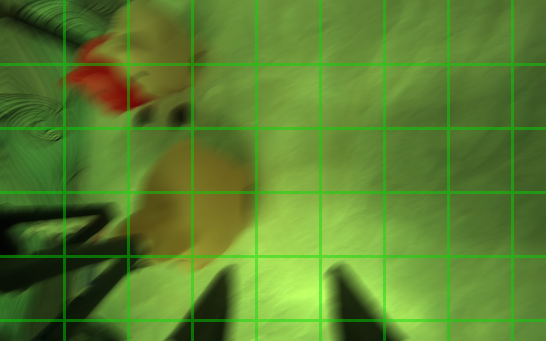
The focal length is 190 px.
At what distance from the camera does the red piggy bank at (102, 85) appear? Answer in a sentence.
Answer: The camera is 31.0 cm from the red piggy bank at (102, 85).
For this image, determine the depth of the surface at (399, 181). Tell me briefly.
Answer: 17.0 cm or so.
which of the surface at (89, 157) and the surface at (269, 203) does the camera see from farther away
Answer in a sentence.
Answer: The surface at (89, 157) lies farther out.
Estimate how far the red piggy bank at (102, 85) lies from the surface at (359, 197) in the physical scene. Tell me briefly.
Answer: Best guess: 41.3 cm.
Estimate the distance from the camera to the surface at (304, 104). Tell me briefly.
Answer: Roughly 22.1 cm.
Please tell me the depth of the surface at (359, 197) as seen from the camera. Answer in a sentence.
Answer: It's 18.4 cm away.
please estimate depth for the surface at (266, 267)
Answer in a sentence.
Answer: It's roughly 22.5 cm from the lens.
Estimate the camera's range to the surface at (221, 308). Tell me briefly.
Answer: Somewhere near 7.9 cm.
